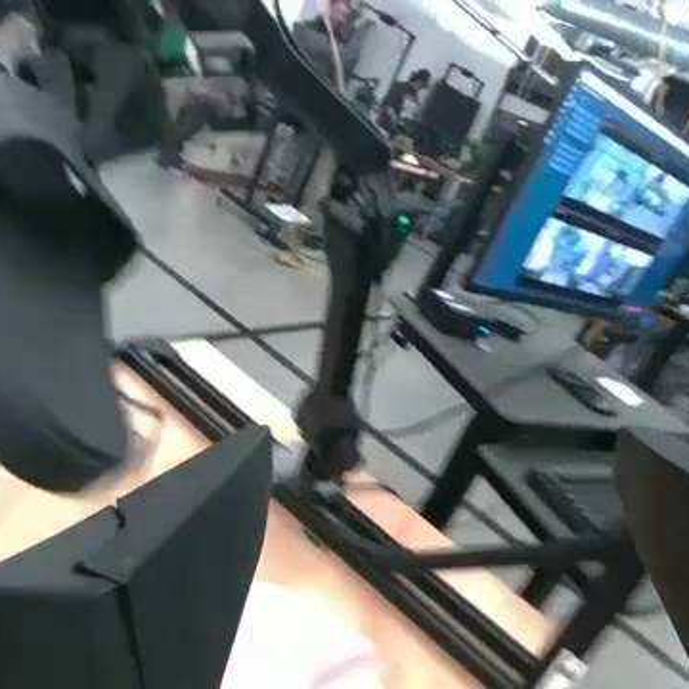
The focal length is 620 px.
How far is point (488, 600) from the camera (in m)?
0.80
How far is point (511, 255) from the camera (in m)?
1.12
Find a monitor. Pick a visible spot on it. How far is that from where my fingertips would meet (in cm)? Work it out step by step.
Where the fingertips would meet: at (453, 458), depth ≈ 11.0 cm
Monitor: at (622, 190), depth ≈ 119.3 cm
Ahead = object depth - fingertip depth = 119.3 - 11.0 = 108.3 cm
Right of the fingertips ≈ 42.9 cm
Down from the fingertips ≈ -32.8 cm
Straight-line distance = sqrt(ahead^2 + right^2 + down^2) = sqrt(108.3^2 + 42.9^2 + (-32.8)^2) = 121.0 cm
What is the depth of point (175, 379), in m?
0.93
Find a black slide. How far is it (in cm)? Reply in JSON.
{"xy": [18, 337], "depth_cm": 24.2}
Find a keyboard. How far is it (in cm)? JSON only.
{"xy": [575, 488], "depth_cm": 97.2}
